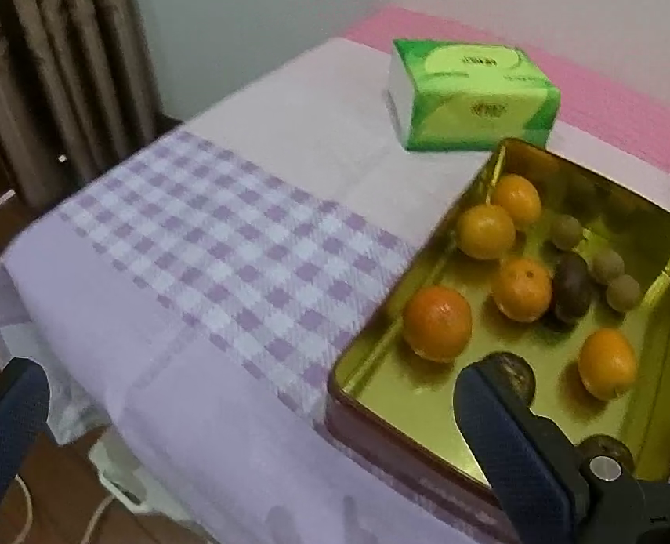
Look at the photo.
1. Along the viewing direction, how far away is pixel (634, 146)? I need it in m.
approximately 0.415 m
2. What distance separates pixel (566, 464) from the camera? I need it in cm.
approximately 7.6 cm
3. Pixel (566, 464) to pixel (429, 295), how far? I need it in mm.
approximately 181 mm
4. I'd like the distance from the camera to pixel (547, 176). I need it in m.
approximately 0.333 m
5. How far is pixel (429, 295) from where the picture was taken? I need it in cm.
approximately 25.6 cm
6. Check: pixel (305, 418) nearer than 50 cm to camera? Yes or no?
yes
